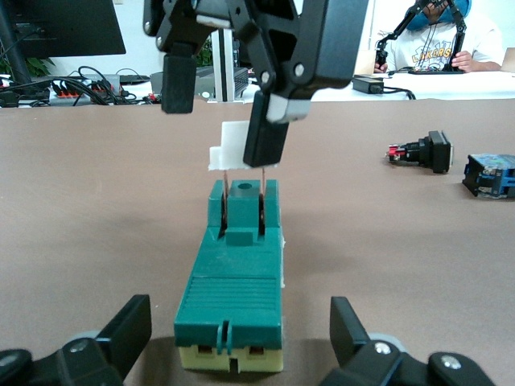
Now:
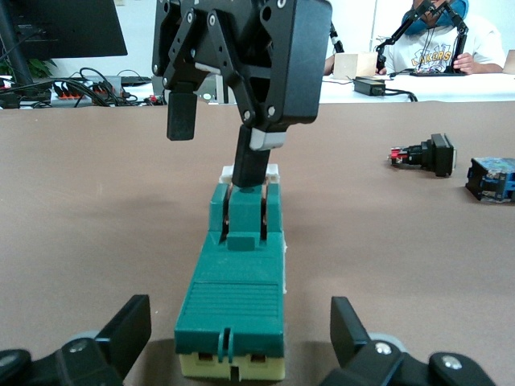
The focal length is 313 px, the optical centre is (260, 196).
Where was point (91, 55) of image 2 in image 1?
[89, 53]
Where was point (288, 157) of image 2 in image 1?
[286, 154]
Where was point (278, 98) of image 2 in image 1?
moved
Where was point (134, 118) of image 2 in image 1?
[133, 116]
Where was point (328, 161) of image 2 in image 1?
[327, 158]
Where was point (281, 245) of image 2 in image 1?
[279, 240]
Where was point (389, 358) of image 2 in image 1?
on the gripper
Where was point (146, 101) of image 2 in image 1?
[144, 100]
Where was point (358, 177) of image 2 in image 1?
[356, 174]
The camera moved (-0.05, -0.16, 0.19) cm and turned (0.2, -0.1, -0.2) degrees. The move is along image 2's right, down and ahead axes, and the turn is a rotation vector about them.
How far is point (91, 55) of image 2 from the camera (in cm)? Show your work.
Match in image 1: (89, 53)
Lens distortion: small
With the camera's turn undone = (89, 53) rotated by (-0.2, 0.1, 0.2) degrees = (90, 54)
Disparity in x = 90 - 91 = -1 px, too small to triangulate
Depth by eye ≈ 90.7 cm
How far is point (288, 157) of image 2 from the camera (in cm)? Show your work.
Match in image 1: (286, 154)
Lens distortion: small
With the camera's turn undone = (286, 154) rotated by (-0.2, 0.1, 0.2) degrees = (287, 155)
Disparity in y = 155 - 157 = -2 px, too small to triangulate
Depth by eye ≈ 38.1 cm
